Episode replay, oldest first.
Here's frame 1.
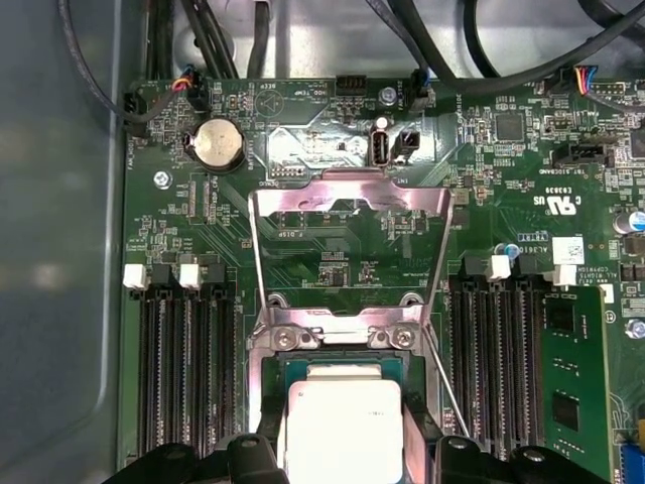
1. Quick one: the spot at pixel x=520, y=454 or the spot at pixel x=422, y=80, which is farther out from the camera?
spot at pixel x=422, y=80
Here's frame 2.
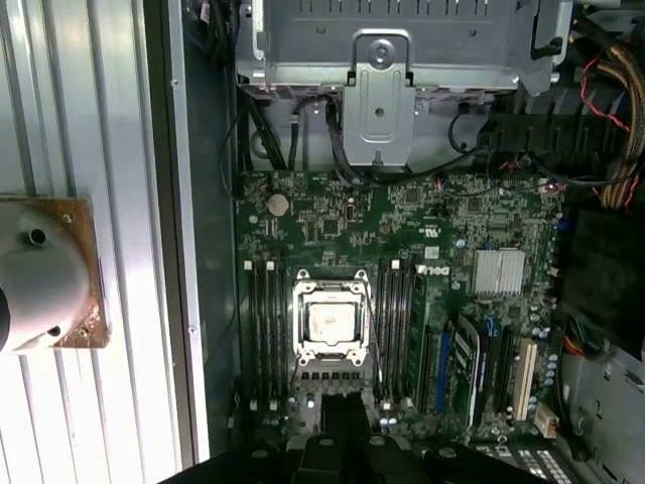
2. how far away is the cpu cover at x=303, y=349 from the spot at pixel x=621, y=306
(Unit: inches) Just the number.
10.6
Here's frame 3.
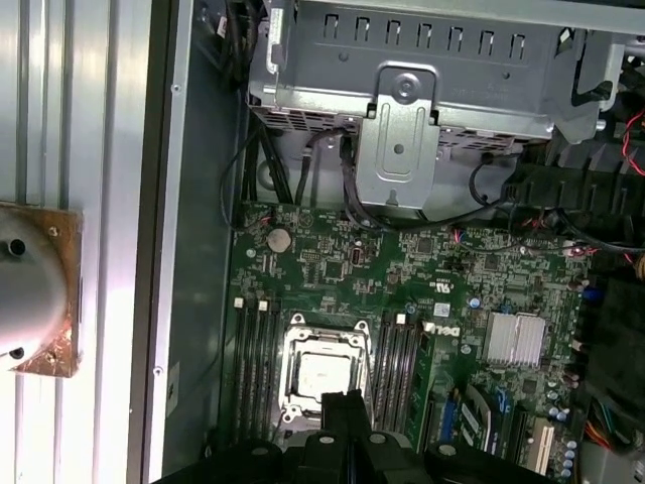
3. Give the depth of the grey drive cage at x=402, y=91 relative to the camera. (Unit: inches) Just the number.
9.7
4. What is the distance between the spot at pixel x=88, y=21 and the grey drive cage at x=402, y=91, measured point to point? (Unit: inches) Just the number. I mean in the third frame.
11.5
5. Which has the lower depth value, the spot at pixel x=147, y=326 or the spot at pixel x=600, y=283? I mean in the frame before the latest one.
spot at pixel x=600, y=283
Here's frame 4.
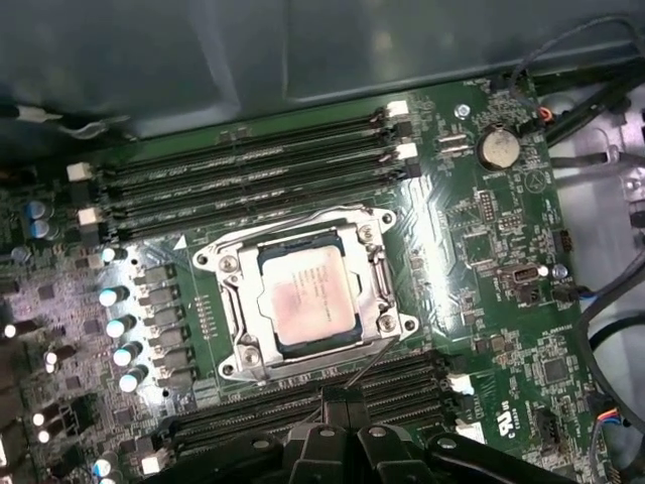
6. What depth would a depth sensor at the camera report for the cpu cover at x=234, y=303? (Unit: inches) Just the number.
7.6
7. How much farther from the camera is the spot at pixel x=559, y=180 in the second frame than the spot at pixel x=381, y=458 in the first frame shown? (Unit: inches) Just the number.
5.8
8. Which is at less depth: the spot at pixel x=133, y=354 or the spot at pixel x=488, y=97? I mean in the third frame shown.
spot at pixel x=133, y=354
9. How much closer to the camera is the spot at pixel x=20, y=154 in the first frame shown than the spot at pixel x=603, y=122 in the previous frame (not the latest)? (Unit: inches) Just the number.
3.2
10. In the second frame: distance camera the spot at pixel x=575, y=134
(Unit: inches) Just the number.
11.2
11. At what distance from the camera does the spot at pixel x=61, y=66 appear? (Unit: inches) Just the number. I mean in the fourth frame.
4.8
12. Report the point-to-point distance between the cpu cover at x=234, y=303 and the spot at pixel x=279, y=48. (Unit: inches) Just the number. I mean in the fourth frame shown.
4.5
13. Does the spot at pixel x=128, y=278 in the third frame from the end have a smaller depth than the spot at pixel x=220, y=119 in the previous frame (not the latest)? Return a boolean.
false
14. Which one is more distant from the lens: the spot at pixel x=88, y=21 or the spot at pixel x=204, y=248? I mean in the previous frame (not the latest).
spot at pixel x=88, y=21
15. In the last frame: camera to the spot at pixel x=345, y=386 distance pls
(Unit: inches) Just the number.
7.7
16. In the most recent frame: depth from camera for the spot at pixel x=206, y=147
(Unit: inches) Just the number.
7.5
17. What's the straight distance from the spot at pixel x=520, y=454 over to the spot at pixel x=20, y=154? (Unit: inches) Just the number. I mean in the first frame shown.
6.2
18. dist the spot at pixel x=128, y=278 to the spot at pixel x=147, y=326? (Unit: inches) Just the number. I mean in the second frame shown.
2.1
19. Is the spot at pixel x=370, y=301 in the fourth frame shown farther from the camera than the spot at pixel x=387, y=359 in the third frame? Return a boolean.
false
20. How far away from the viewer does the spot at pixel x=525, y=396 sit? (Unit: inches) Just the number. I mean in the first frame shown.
6.1
